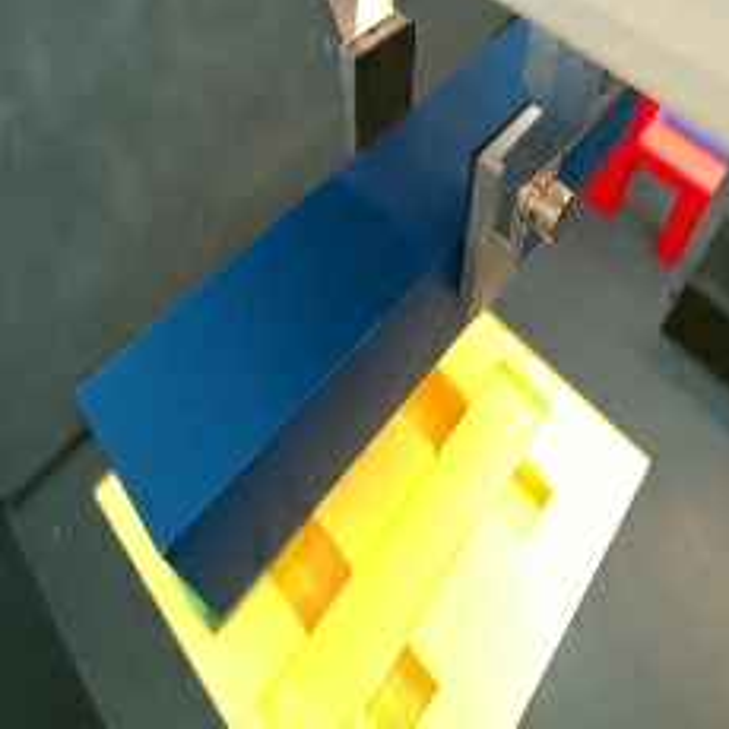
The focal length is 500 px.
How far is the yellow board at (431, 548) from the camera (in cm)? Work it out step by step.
True size: about 26.4 cm
Endpoints: (188, 653), (646, 457)
Apparent size = sqrt((646 - 188)^2 + (653 - 457)^2) = 498 px
Distance = focal length * true size / apparent size = 500 * 26.4 / 498 = 26.5 cm
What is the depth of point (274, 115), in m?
0.414
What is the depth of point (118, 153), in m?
0.356
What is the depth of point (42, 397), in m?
0.337
